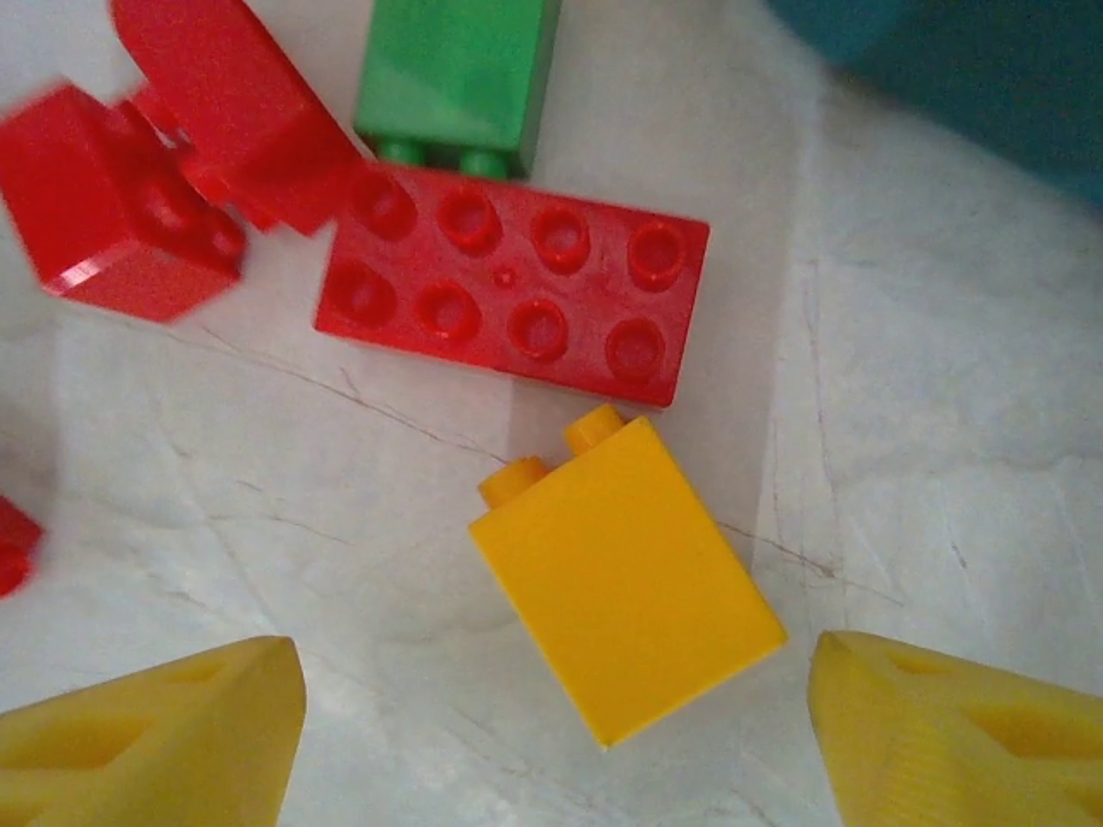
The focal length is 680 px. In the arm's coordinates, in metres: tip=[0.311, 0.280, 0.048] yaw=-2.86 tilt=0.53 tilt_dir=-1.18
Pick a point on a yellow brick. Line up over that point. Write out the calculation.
Yellow brick: at (624, 578)
Where the gripper would land: (556, 659)
Offset right in the picture: about 0.011 m
Offset up in the picture: about 0.012 m
Picture right, in the arm's axes = (cos(yaw), sin(yaw)) = (cos(-2.86), sin(-2.86)) = (-0.961, -0.278)
Picture up, in the arm's axes = (-sin(yaw), cos(yaw)) = (0.278, -0.961)
Move = offset right * picture right + offset up * picture up = 0.011 * (-0.961, -0.278) + 0.012 * (0.278, -0.961) = (-0.007, -0.015) m
Target = tip + move = (0.311, 0.280) + (-0.007, -0.015) = (0.304, 0.265) m
Distance to move = sqrt((-0.007)^2 + (-0.015)^2) = 0.017 m
Lined up before moving (within 0.02 m)? 0.017 < 0.02, so yes
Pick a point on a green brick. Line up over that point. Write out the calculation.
Green brick: at (457, 78)
Where the gripper would land: (556, 659)
Offset right in the picture: about -0.017 m
Offset up in the picture: about 0.097 m
Picture right, in the arm's axes = (cos(yaw), sin(yaw)) = (cos(-2.86), sin(-2.86)) = (-0.961, -0.278)
Picture up, in the arm's axes = (-sin(yaw), cos(yaw)) = (0.278, -0.961)
Move = offset right * picture right + offset up * picture up = -0.017 * (-0.961, -0.278) + 0.097 * (0.278, -0.961) = (0.043, -0.088) m
Target = tip + move = (0.311, 0.280) + (0.043, -0.088) = (0.354, 0.192) m
Distance to move = sqrt(0.043^2 + (-0.088)^2) = 0.098 m
Lined up before moving (within 0.02 m)? 0.098 >= 0.02, so no
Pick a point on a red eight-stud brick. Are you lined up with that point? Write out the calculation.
Red eight-stud brick: at (514, 285)
Where the gripper would land: (556, 659)
Offset right in the picture: about -0.006 m
Offset up in the picture: about 0.059 m
Picture right, in the arm's axes = (cos(yaw), sin(yaw)) = (cos(-2.86), sin(-2.86)) = (-0.961, -0.278)
Picture up, in the arm's axes = (-sin(yaw), cos(yaw)) = (0.278, -0.961)
Move = offset right * picture right + offset up * picture up = -0.006 * (-0.961, -0.278) + 0.059 * (0.278, -0.961) = (0.022, -0.055) m
Target = tip + move = (0.311, 0.280) + (0.022, -0.055) = (0.333, 0.225) m
Distance to move = sqrt(0.022^2 + (-0.055)^2) = 0.059 m
Lined up (within 0.02 m)? 0.059 >= 0.02, so no
